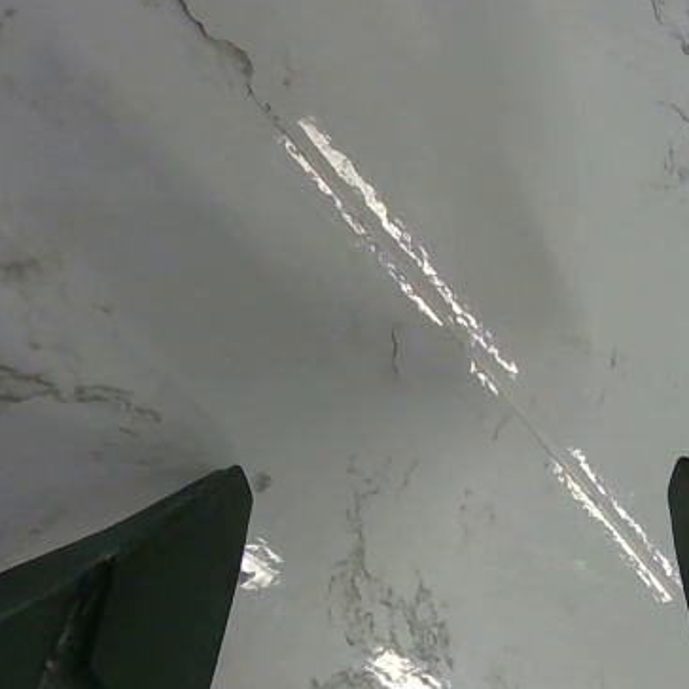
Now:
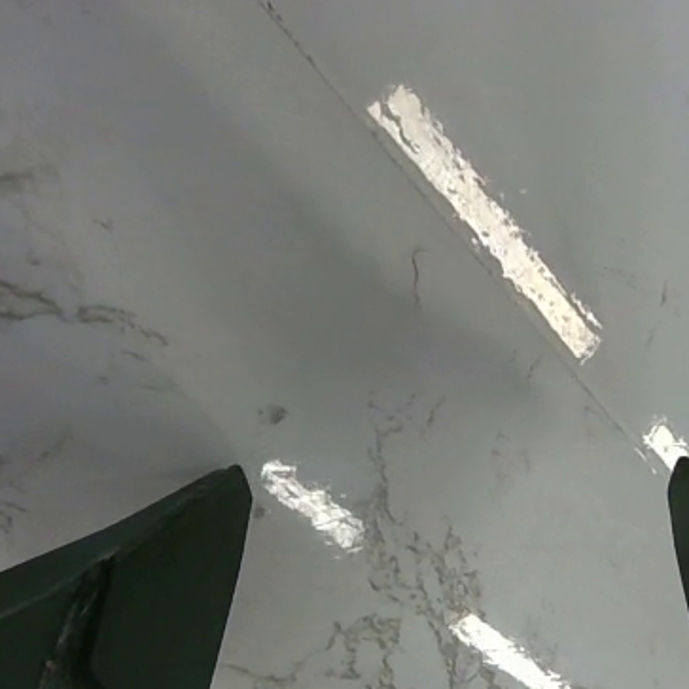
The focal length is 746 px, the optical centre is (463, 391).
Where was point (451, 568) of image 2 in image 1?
[421, 620]
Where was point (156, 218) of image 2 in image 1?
[154, 301]
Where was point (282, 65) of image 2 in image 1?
[278, 160]
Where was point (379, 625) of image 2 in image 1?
[354, 679]
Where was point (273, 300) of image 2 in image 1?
[262, 375]
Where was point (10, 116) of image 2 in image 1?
[18, 208]
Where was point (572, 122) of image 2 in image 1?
[534, 207]
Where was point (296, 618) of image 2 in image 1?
[275, 677]
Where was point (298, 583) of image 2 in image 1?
[278, 644]
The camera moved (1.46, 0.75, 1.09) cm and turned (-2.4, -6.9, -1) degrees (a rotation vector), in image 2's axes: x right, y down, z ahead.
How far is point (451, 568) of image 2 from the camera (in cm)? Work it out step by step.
In image 1: (421, 620)
Lens distortion: small
Without the rotation = (421, 620) rotated by (2.4, 6.9, 1) degrees = (507, 586)
Disparity in x = 507 - 451 = 56 px
Pixels from centre = 507 - 463 = 44 px
Depth = (focal length · move right - pixels from centre · move ahead) / disparity = (746 · 1.46 - 44 · 1.09) / 56 = (1089.16 - 47.96) / 56 = 1041.2 / 56 = 18.6 cm
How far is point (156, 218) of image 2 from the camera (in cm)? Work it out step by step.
In image 1: (154, 301)
Lens distortion: small
Without the rotation = (154, 301) rotated by (2.4, 6.9, 1) degrees = (255, 269)
Disparity in x = 255 - 156 = 99 px
Pixels from centre = 255 - 463 = -208 px
Depth = (focal length · move right - pixels from centre · move ahead) / disparity = (746 · 1.46 - (-208) · 1.09) / 99 = (1089.16 - (-226.72)) / 99 = 1315.88 / 99 = 13.3 cm
